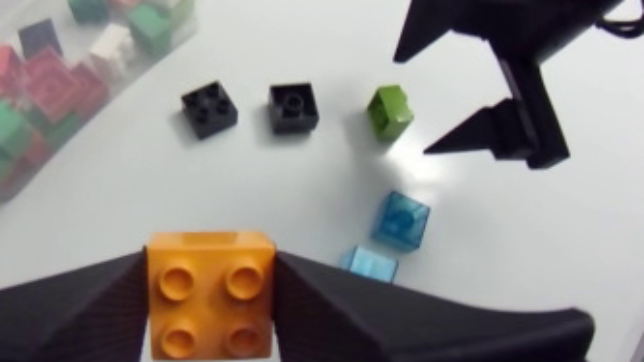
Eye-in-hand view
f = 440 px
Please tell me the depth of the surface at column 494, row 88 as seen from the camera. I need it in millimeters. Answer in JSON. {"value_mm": 392}
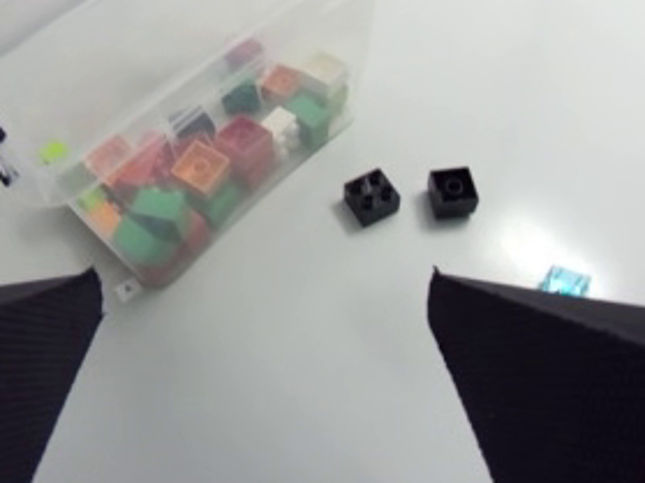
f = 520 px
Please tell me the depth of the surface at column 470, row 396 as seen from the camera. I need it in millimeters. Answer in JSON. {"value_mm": 94}
